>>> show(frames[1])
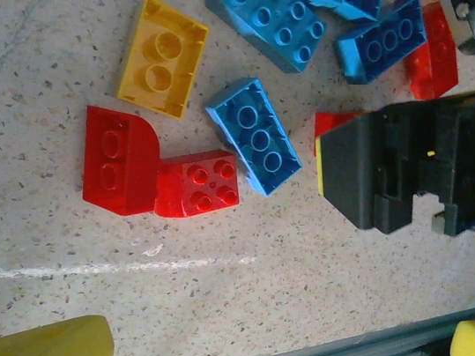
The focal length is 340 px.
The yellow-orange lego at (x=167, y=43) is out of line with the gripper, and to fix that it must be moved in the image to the right.
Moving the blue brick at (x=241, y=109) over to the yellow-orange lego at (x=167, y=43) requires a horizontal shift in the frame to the left.
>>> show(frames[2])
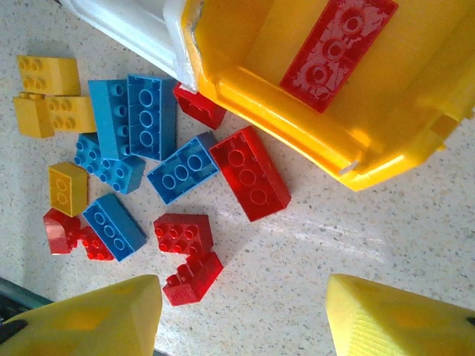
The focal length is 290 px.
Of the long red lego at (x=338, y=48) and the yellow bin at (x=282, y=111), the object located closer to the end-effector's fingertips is the yellow bin.
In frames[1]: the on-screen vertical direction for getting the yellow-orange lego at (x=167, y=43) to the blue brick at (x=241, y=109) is down
